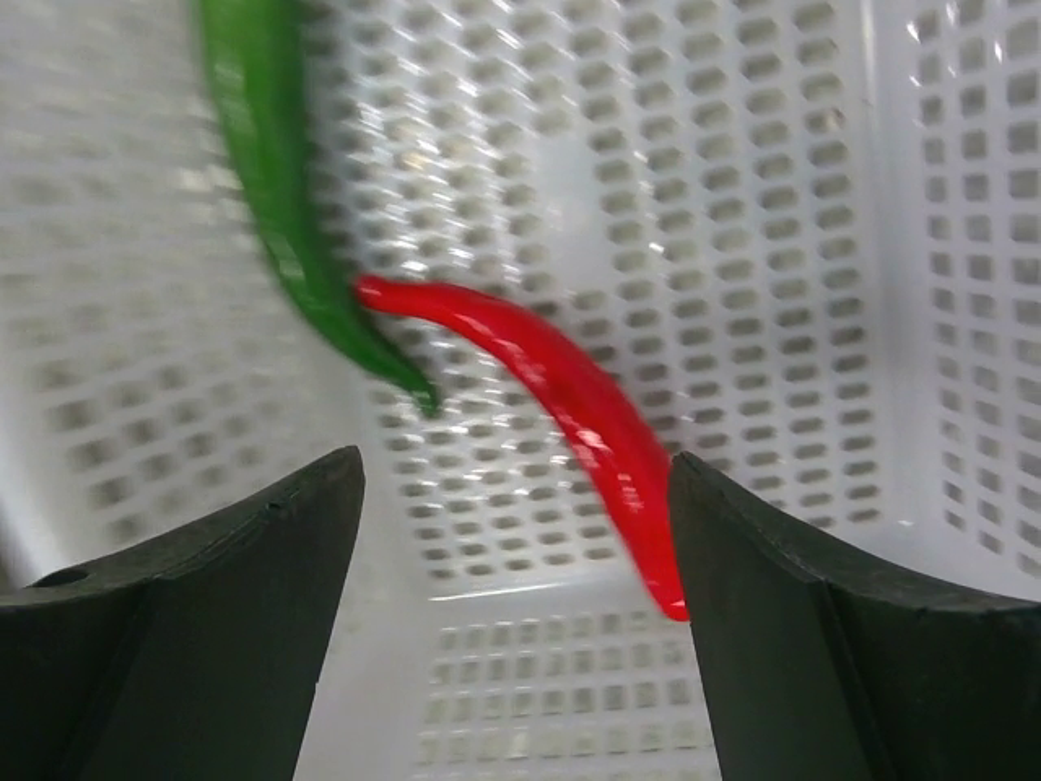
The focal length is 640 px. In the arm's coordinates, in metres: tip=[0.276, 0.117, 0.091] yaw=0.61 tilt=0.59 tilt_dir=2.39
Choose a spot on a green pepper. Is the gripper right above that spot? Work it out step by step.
Green pepper: at (251, 36)
Going straight down, the gripper lands at: (542, 395)
Gap right in the picture ≈ -0.080 m
Gap up in the picture ≈ 0.102 m
Picture right, in the arm's axes = (cos(yaw), sin(yaw)) = (cos(0.61), sin(0.61)) = (0.820, 0.573)
Picture up, in the arm's axes = (-sin(yaw), cos(yaw)) = (-0.573, 0.820)
Move = gap right × picture right + gap up × picture up = -0.080 × (0.820, 0.573) + 0.102 × (-0.573, 0.820) = (-0.124, 0.038) m
Goal = tip + move = (0.276, 0.117) + (-0.124, 0.038) = (0.152, 0.155) m
Distance to move = √((-0.124)² + 0.038²) = 0.130 m
Lined up (within 0.02 m)? 0.130 ≥ 0.02, so no
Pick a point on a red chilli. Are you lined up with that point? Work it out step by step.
Red chilli: at (615, 448)
Going straight down, the gripper lands at: (542, 395)
Gap right in the picture ≈ 0.024 m
Gap up in the picture ≈ -0.015 m
Picture right, in the arm's axes = (cos(yaw), sin(yaw)) = (cos(0.61), sin(0.61)) = (0.820, 0.573)
Picture up, in the arm's axes = (-sin(yaw), cos(yaw)) = (-0.573, 0.820)
Move = gap right × picture right + gap up × picture up = 0.024 × (0.820, 0.573) + (-0.015) × (-0.573, 0.820) = (0.028, 0.001) m
Goal = tip + move = (0.276, 0.117) + (0.028, 0.001) = (0.304, 0.118) m
Distance to move = √(0.028² + 0.001²) = 0.028 m
Lined up (within 0.02 m)? 0.028 ≥ 0.02, so no
